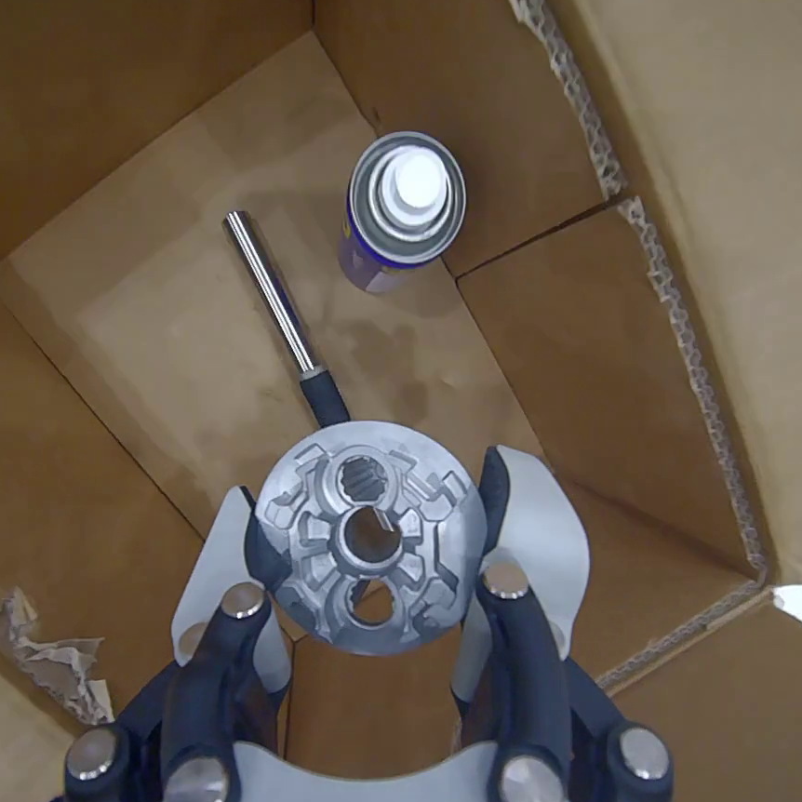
Find the true width of the white cap. No need to be exact.
2 cm

Say which is nearer to the lens: the open brown cardboard box or the black grip.
the open brown cardboard box

The white cap — depth? No need to be exact.
15 cm

Give me the depth of the round grey cast-metal disc. No need to be exact.
11 cm

Find the real distance, not the image one, between the black grip at (325, 399) and the open brown cardboard box at (644, 251). No need to be exact.
18 cm

